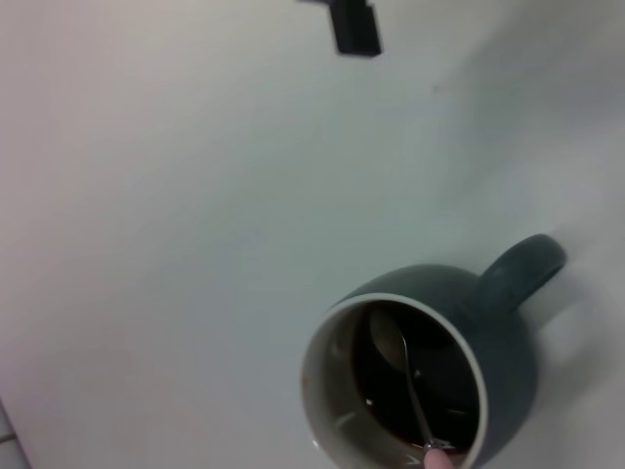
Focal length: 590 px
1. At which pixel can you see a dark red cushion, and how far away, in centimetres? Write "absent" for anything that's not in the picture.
absent
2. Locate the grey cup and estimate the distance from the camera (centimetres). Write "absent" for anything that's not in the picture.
(x=420, y=376), 29 cm
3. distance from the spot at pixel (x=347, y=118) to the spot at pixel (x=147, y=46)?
16 cm
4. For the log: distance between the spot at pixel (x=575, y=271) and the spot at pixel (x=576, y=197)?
3 cm
